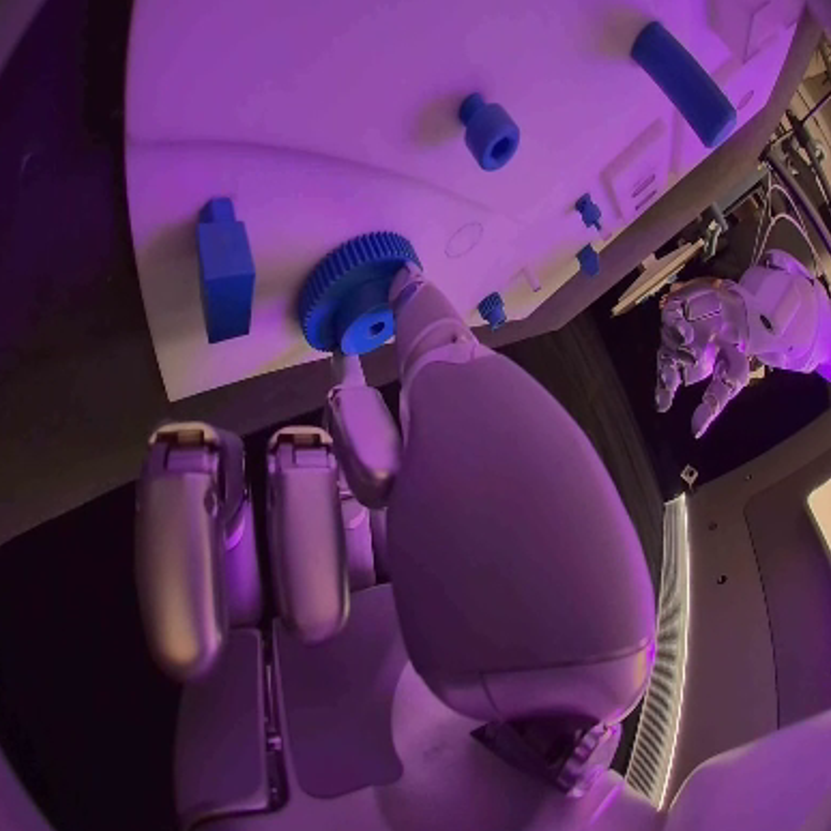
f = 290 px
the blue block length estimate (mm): 32
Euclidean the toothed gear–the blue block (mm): 60
